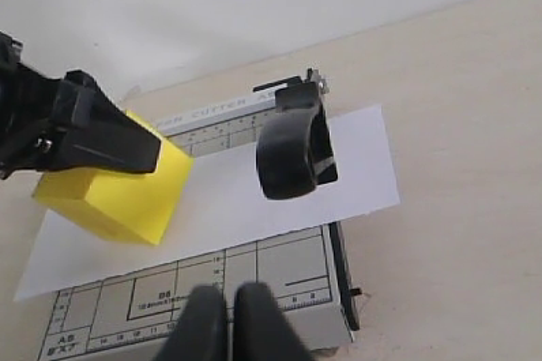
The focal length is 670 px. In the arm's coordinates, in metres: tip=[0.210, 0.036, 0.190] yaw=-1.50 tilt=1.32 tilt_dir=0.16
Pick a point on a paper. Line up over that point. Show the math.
Paper: at (224, 211)
Going straight down, the gripper lands: below the image
Gap right in the image ≈ -0.064 m
Gap up in the image ≈ 0.249 m
Image right, in the arm's axes = (cos(yaw), sin(yaw)) = (cos(-1.50), sin(-1.50)) = (0.071, -0.997)
Image up, in the arm's axes = (-sin(yaw), cos(yaw)) = (0.997, 0.071)
Move = gap right × image right + gap up × image up = -0.064 × (0.071, -0.997) + 0.249 × (0.997, 0.071) = (0.244, 0.081) m
New position = tip + move = (0.210, 0.036) + (0.244, 0.081) = (0.454, 0.117) m
Length of the move = √(0.244² + 0.081²) = 0.257 m
Lined up already (within 0.02 m)? 0.257 ≥ 0.02, so no
